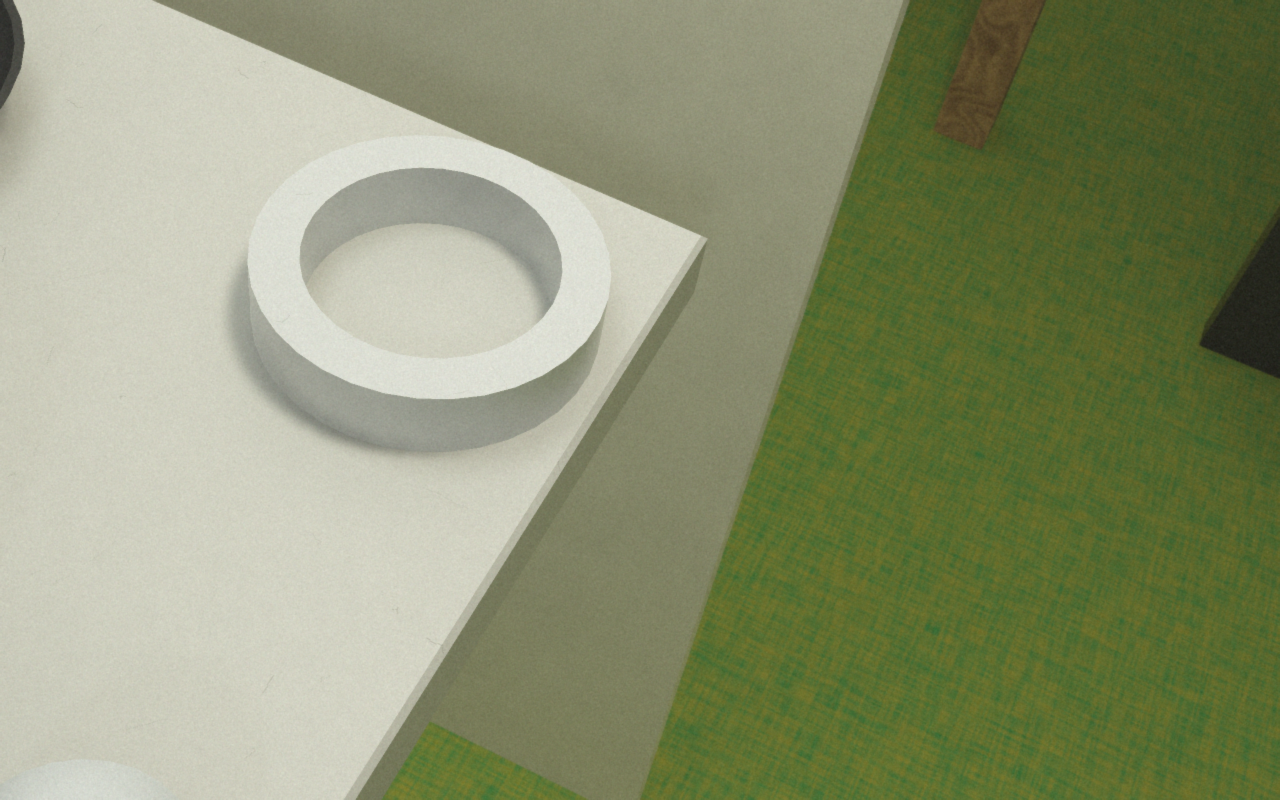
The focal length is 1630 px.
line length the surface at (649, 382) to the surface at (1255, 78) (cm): 142.0
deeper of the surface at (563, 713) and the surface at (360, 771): surface at (563, 713)
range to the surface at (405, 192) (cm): 50.3
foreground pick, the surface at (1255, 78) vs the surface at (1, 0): surface at (1, 0)
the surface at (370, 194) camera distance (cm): 49.7
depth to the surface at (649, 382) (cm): 91.7
